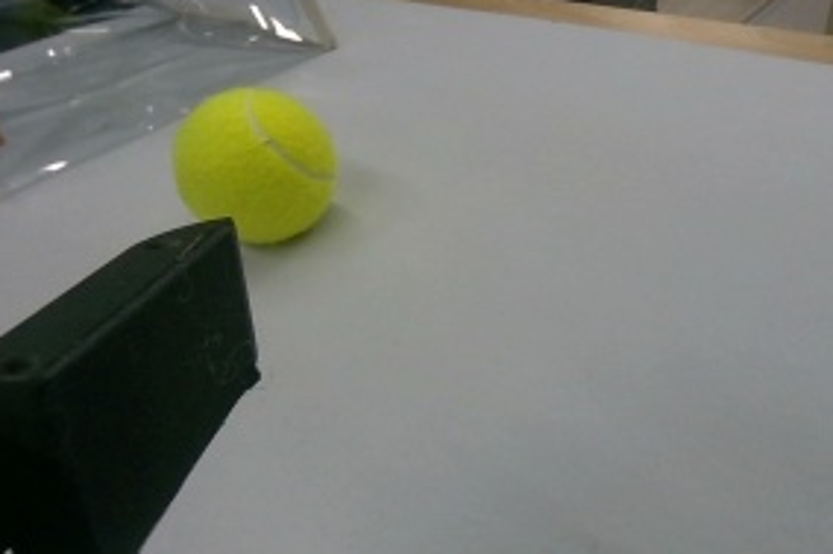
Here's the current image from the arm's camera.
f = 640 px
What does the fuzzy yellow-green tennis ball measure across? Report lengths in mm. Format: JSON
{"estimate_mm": 63}
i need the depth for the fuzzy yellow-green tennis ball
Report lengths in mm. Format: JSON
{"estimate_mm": 248}
